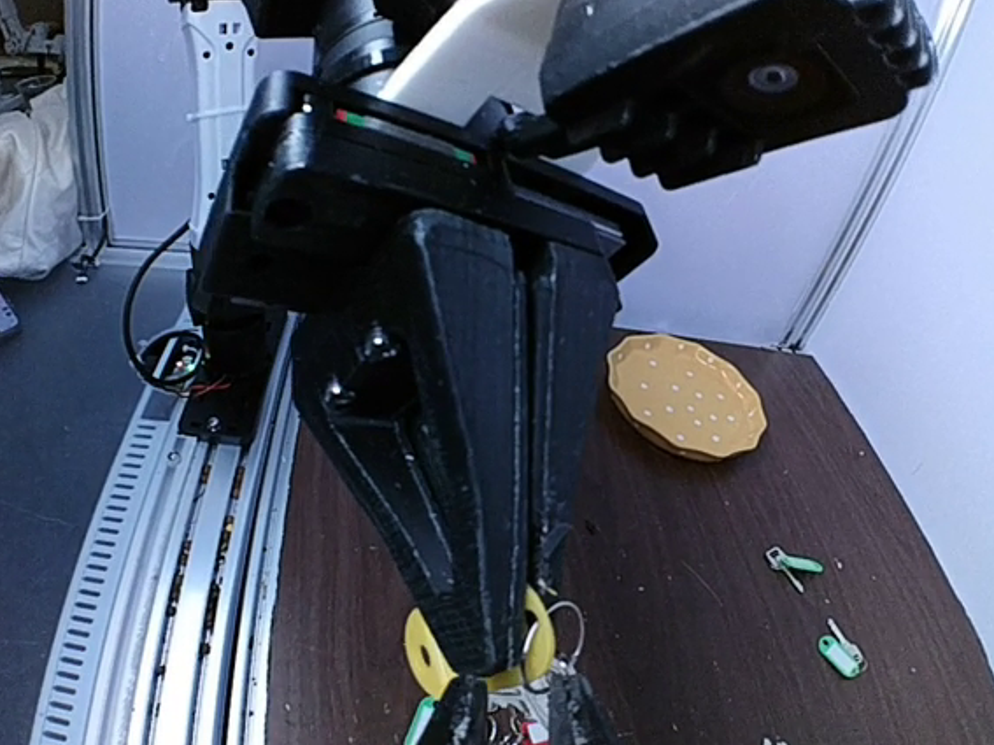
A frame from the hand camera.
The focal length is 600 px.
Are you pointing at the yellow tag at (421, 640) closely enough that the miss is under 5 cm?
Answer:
yes
